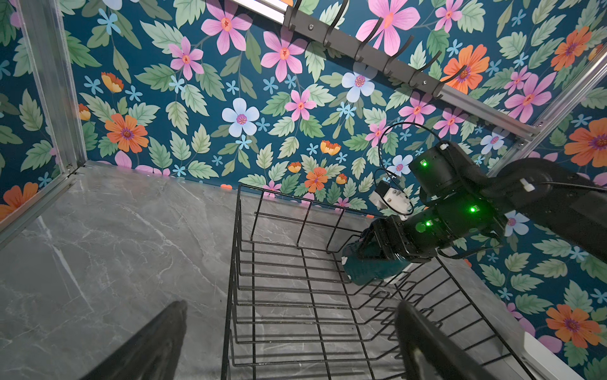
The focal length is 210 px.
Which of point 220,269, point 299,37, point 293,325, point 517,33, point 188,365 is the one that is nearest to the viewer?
point 188,365

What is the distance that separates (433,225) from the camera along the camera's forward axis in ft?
1.040

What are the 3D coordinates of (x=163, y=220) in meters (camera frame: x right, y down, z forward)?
(-0.261, 0.054, 0.436)

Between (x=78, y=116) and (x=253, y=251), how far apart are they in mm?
472

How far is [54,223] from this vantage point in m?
0.358

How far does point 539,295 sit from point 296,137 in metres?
0.797

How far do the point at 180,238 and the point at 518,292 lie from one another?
3.111 ft

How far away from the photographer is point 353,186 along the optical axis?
68.7cm

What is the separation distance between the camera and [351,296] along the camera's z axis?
45.0 cm

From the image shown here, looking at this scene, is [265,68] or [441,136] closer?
[265,68]

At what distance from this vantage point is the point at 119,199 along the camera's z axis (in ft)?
1.441

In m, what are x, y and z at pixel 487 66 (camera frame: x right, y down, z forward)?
(0.488, -0.292, 0.527)

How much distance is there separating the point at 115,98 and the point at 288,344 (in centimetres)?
57.1

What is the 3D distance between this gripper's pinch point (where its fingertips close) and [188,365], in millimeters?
279

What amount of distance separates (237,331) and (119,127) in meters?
0.489

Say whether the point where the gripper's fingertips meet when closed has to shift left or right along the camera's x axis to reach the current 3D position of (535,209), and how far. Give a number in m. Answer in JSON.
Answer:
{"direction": "right", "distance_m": 0.266}

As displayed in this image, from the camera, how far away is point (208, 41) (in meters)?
0.426

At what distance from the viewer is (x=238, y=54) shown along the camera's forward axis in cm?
44.7

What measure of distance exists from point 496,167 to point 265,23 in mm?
830

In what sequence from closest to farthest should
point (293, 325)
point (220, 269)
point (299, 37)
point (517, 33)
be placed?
point (293, 325) → point (220, 269) → point (299, 37) → point (517, 33)

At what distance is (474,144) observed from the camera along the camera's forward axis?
659 mm

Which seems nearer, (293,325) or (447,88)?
(293,325)

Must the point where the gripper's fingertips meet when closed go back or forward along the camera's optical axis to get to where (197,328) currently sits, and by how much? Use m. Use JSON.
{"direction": "forward", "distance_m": 0.219}

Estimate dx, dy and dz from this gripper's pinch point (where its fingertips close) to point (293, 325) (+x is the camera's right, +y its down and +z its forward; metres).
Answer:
(0.004, 0.162, 0.269)

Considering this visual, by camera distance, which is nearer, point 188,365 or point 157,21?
point 188,365

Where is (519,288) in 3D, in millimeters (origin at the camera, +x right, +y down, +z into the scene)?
(685, 267, 633)

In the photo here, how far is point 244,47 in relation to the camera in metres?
0.440
